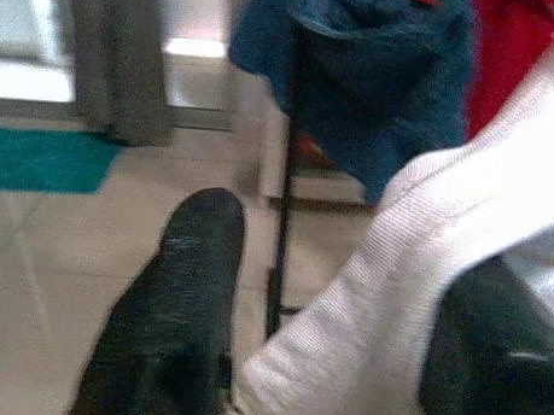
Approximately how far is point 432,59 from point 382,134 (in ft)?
0.470

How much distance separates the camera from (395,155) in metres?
0.683

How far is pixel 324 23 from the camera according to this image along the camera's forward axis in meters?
0.629

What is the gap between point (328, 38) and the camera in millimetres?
571

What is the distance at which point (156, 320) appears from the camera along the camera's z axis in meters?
0.061

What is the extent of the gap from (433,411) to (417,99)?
59.8cm

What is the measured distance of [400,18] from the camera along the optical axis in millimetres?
599

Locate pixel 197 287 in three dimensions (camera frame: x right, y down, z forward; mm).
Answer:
(-11, 11, 67)

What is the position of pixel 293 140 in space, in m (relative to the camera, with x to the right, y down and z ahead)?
(0.027, -0.102, 0.746)

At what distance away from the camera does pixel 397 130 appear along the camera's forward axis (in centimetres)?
66.5

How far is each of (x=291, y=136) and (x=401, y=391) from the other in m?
0.678

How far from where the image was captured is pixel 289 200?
0.810 m

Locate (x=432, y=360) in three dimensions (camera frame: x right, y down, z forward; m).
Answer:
(0.021, 0.020, 0.067)

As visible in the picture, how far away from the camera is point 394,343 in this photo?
7.7cm

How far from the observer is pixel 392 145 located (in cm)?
67.9
